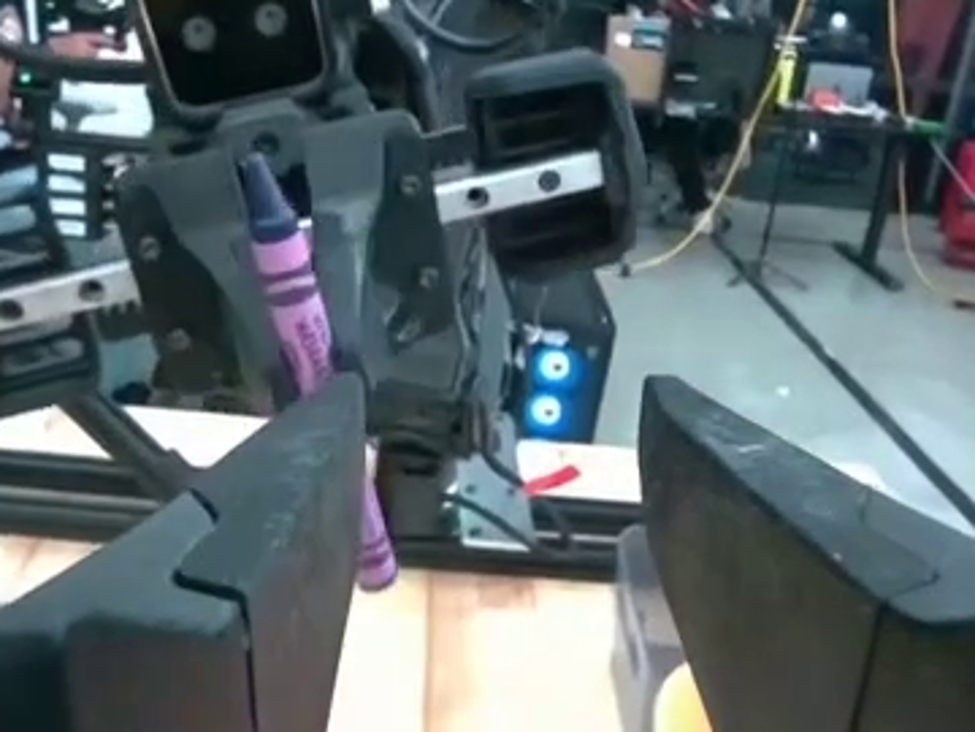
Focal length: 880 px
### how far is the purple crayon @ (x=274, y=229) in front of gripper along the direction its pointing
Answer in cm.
Roughly 4.5 cm.

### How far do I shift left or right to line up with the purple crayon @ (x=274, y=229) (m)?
For the purple crayon @ (x=274, y=229): 0.038 m left.

